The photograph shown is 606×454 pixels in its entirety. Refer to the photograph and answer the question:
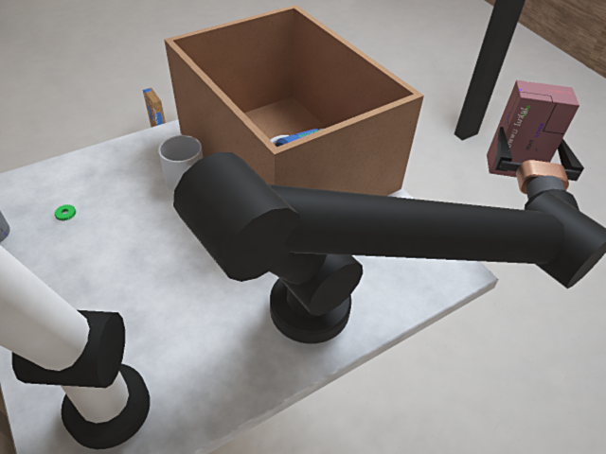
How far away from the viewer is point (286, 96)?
48.34 inches

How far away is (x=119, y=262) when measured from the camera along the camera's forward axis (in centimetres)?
88.5

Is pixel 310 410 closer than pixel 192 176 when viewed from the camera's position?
No

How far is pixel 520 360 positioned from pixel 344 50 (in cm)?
123.4

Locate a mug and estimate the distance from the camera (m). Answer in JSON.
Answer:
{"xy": [178, 152], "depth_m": 1.028}

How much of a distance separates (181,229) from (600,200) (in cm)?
199.8

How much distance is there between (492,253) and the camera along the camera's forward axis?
2.198ft

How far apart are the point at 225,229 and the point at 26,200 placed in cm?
65.8

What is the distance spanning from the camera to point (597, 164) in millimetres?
2398

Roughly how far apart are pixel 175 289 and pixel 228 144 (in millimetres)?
269

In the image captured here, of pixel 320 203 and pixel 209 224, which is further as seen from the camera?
pixel 320 203

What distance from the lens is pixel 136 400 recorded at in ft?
2.248

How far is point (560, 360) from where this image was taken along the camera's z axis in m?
1.698

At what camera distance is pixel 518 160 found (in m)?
0.956

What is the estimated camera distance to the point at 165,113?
255.5cm

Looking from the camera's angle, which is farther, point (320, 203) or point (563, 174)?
point (563, 174)

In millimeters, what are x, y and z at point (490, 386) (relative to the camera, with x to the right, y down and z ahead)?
(599, 509, 1629)

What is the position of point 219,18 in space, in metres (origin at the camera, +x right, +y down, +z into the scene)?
(-0.534, -1.331, 3.256)

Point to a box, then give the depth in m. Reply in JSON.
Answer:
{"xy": [534, 122], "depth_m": 0.895}
